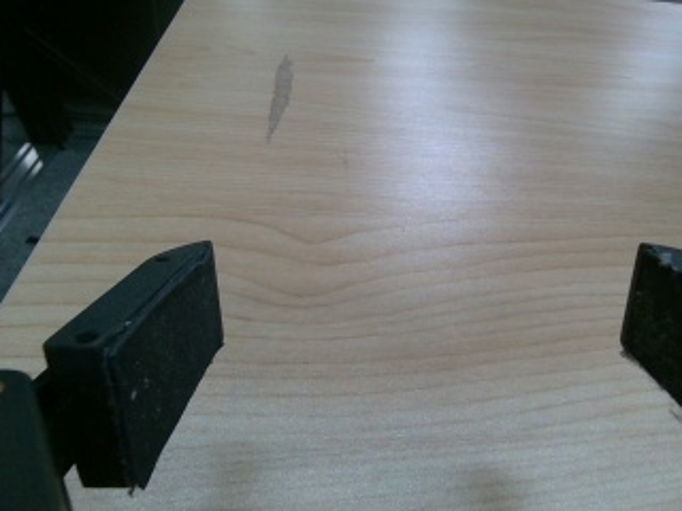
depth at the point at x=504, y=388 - 134 mm
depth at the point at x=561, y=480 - 116 mm
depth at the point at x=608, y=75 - 295 mm
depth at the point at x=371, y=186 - 197 mm
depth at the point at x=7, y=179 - 1223 mm
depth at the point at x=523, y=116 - 248 mm
